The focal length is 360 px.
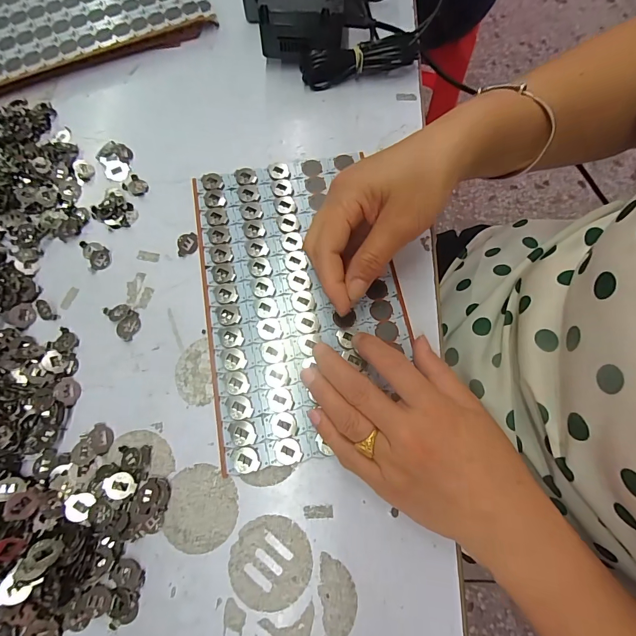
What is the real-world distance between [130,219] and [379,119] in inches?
9.89

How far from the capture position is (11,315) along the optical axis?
0.938 ft

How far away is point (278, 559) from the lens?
0.780 feet

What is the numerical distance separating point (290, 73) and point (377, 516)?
0.41m

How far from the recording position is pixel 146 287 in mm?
298

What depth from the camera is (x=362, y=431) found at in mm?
227

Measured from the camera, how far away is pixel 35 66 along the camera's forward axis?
1.154ft

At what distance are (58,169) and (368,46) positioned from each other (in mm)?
309

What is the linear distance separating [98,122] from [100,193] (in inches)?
3.32

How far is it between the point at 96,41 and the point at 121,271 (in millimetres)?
251

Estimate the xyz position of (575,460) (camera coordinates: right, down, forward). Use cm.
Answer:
(15.4, 8.5, 21.5)

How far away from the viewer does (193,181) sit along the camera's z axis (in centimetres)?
32.6

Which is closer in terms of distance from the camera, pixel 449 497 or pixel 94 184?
pixel 449 497

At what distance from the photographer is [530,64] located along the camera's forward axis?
1.35 meters

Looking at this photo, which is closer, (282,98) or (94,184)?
(94,184)

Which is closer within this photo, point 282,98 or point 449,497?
point 449,497

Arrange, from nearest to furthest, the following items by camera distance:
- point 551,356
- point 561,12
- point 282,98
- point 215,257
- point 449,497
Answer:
point 449,497 → point 551,356 → point 215,257 → point 282,98 → point 561,12

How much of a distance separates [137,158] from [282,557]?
13.96 inches

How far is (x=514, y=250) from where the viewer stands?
35.3 cm

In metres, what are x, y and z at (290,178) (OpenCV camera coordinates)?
(-0.025, -0.126, 0.324)

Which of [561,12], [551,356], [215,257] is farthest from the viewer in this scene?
[561,12]

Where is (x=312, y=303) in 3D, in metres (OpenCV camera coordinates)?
(-0.005, -0.012, 0.287)

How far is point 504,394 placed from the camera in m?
0.28
